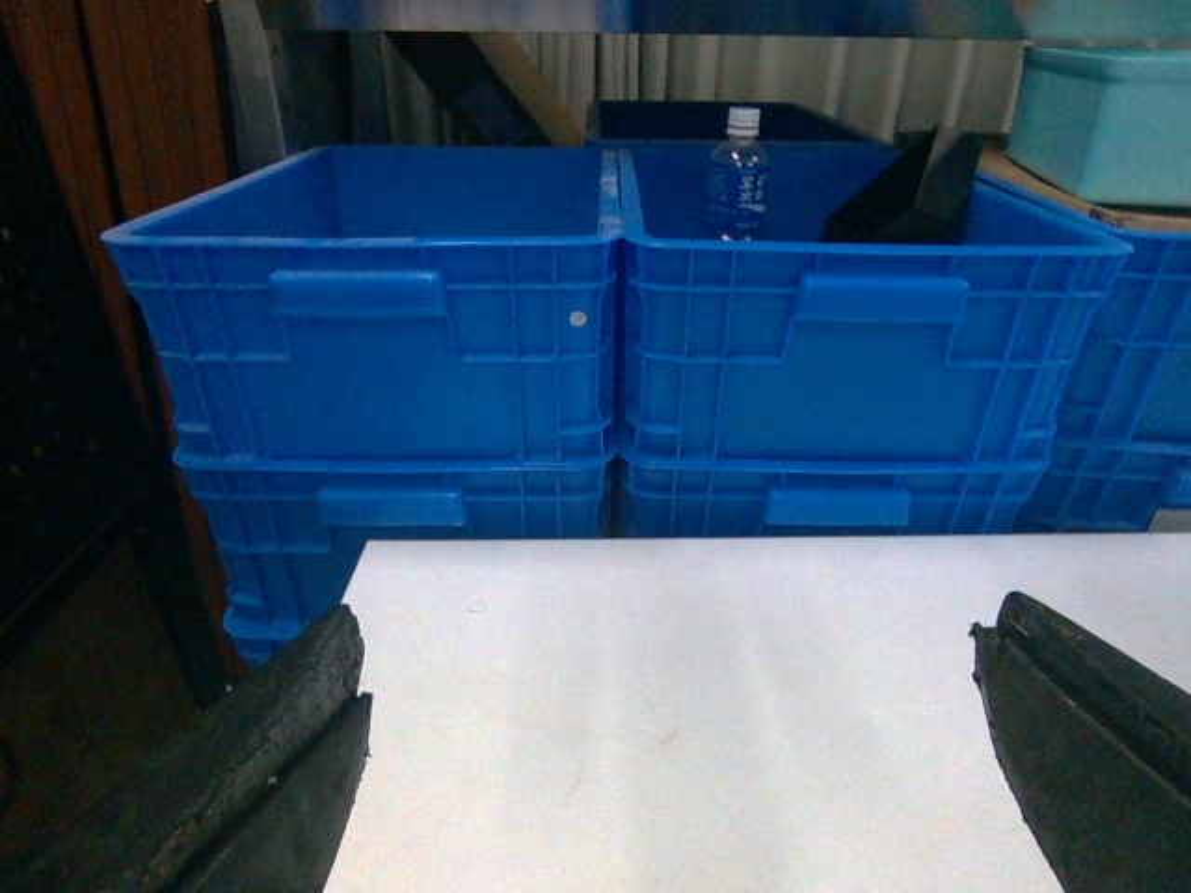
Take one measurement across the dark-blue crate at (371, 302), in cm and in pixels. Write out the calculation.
Physical span ≈ 29.0 cm
Edges: (138, 301), (610, 305)
Span in pixels = √((610 − 138)² + (305 − 301)²) = 472 px
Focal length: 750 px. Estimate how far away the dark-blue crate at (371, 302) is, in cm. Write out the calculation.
Distance from the camera = focal length × physical span / span in pixels = 750 × 29.0 / 472 = 46.1 cm
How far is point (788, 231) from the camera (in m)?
0.836
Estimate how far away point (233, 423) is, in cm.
49.9
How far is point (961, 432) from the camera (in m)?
0.521
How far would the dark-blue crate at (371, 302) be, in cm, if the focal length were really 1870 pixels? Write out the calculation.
Distance from the camera = focal length × physical span / span in pixels = 1870 × 29.0 / 472 = 114.9 cm
